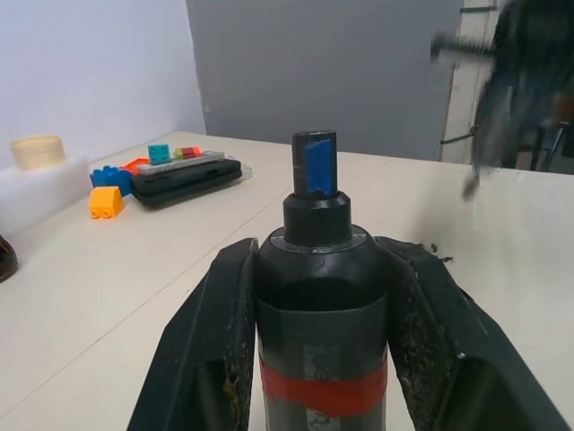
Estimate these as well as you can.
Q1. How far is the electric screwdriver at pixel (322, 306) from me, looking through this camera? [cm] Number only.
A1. 7.6

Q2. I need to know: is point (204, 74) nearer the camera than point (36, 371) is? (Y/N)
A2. N

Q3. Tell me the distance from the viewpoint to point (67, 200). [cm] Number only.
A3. 50.6

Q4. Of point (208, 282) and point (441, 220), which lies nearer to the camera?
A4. point (208, 282)

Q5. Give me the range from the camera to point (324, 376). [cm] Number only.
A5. 8.0

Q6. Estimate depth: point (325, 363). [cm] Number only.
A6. 7.9

